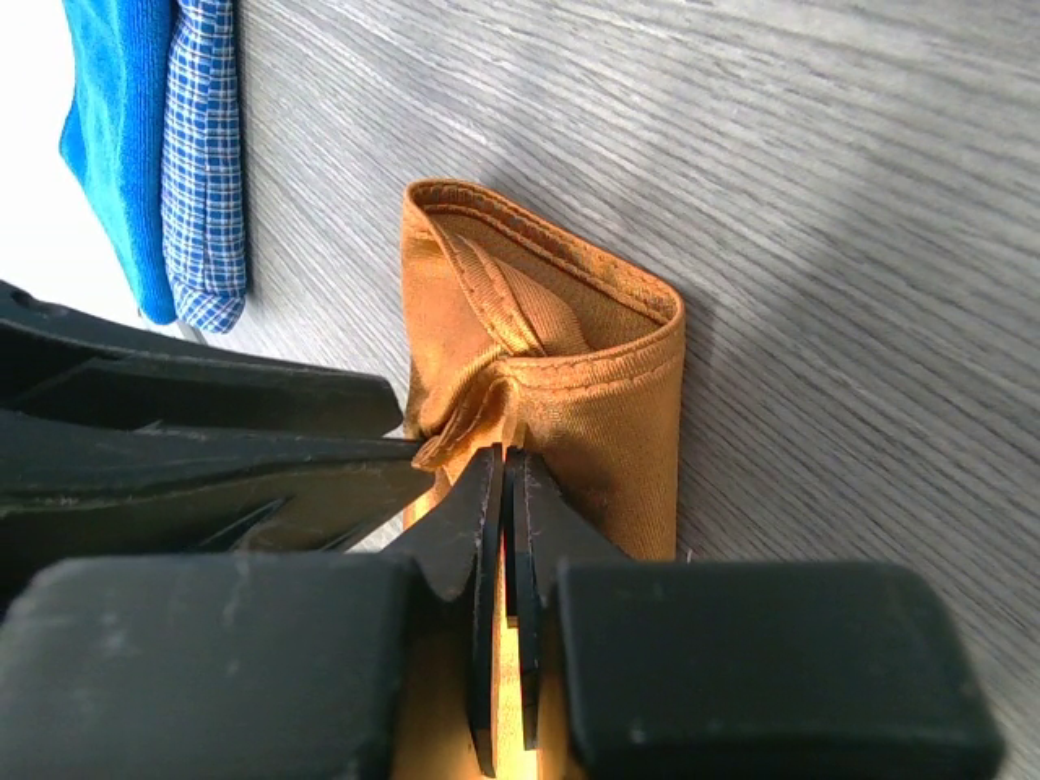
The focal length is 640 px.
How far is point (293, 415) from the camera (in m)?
0.15
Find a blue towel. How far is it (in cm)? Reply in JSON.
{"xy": [121, 36], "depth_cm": 23.5}
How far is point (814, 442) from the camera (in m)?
0.10
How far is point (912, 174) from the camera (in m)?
0.08
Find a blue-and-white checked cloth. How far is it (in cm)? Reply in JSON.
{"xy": [203, 228], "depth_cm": 26.9}
